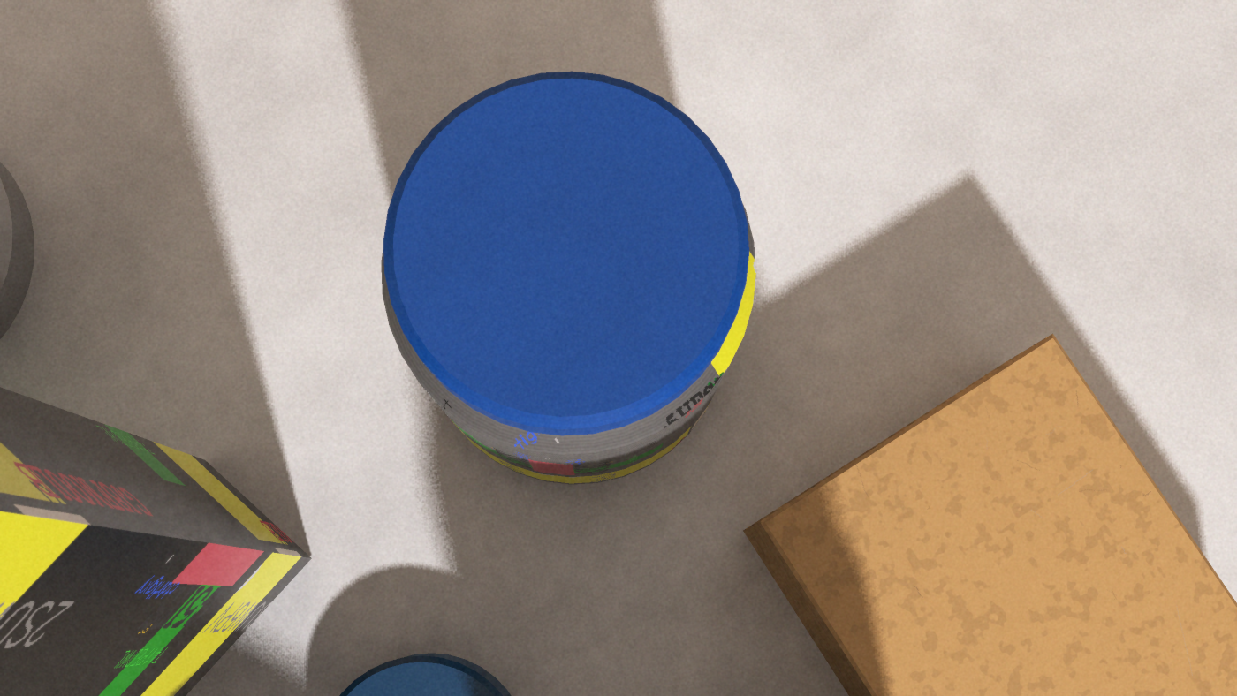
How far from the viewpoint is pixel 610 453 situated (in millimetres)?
312

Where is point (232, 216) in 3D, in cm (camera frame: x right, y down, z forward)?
(-9.3, -3.2, 39.5)

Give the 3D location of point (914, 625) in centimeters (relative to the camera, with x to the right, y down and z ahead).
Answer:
(6.1, 5.7, 33.8)

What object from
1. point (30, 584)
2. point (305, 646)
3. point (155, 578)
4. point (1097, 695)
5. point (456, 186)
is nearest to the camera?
point (30, 584)

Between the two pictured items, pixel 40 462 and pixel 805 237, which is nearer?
pixel 40 462

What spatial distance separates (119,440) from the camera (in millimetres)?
305

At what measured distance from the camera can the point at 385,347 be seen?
0.391 metres

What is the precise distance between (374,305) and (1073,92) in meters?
0.179

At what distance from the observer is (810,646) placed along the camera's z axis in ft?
1.248

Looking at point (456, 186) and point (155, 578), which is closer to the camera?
point (155, 578)

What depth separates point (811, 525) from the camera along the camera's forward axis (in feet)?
1.117

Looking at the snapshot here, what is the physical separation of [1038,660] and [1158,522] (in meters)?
0.039

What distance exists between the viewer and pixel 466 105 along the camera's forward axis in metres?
0.294

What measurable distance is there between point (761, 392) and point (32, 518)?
0.720 ft

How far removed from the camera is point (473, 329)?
11.29 inches

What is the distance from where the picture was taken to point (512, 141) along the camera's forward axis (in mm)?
292

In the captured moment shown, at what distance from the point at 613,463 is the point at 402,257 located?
2.84 inches
